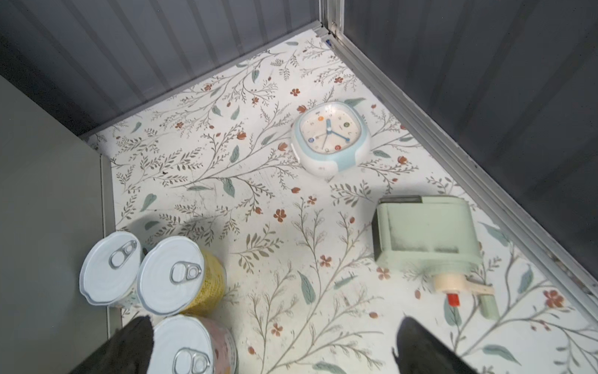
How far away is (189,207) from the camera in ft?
1.151

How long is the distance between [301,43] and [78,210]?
1.488 ft

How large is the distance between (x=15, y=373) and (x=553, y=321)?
0.452 meters

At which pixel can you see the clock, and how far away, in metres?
(330, 137), 0.343 metres

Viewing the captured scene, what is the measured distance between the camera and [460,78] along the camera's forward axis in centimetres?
34.5

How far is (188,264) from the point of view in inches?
9.78

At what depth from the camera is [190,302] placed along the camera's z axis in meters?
0.230

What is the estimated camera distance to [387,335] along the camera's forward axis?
0.256 m

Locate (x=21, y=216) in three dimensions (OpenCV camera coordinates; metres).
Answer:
(-0.276, 0.028, 0.221)

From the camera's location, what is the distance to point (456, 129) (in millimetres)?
386

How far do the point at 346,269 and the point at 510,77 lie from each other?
260 mm

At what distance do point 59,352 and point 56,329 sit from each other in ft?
0.062

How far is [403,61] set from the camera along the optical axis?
1.402 feet

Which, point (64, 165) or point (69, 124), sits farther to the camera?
point (69, 124)

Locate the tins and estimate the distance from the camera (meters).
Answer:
(169, 276), 0.244 meters

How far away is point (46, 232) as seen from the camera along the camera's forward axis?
240 millimetres

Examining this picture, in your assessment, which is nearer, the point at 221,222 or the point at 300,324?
the point at 300,324

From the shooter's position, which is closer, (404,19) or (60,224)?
(60,224)

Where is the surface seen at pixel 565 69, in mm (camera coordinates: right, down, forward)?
(233, -97, 247)
